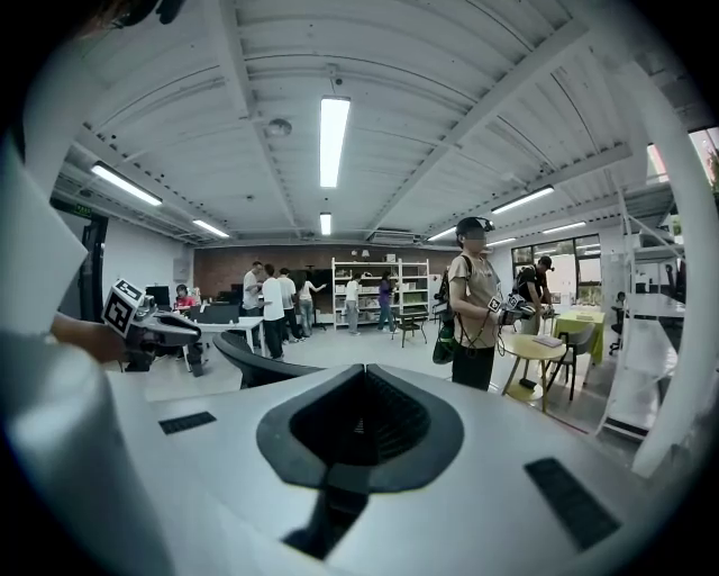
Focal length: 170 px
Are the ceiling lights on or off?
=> The ceiling lights are on.
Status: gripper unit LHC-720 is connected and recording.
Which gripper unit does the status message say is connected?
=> The connected gripper unit is LHC-720.
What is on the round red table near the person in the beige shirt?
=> The round table is light yellow, not red; a small dark item is on it.
Please determine whether pixel (315, 190) is closer to the camera than pixel (226, 269). True or false?
=> True
How far away from the viewer does the backrest seen at (253, 366) sit? (in cm) Use a full sentence.
=> Seen from the camera, the backrest seen at (253, 366) lies at a depth of 17 cm.
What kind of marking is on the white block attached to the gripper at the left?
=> A black and white square marker pattern
